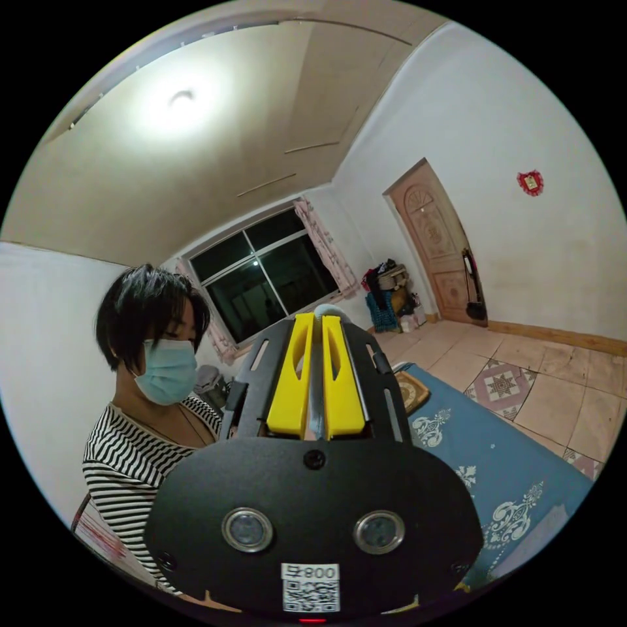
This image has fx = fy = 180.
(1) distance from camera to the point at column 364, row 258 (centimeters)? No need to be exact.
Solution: I'd say 318 centimeters.
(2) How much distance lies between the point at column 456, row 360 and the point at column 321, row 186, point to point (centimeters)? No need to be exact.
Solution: Around 352 centimeters.
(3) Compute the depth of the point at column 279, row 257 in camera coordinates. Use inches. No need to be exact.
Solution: About 125 inches from the camera.
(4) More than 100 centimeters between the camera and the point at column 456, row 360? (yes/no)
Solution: yes
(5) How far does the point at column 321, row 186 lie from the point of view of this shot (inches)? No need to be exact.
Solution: 115 inches.
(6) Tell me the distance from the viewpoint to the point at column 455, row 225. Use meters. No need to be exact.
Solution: Maybe 1.54 meters.
